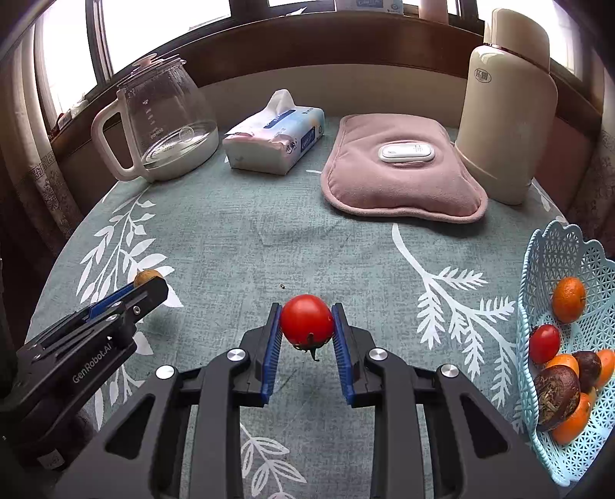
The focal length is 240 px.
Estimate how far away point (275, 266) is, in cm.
18.6
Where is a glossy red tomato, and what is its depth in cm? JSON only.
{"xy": [306, 319], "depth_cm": 9.9}
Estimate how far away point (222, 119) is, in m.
0.434
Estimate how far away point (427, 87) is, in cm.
33.2
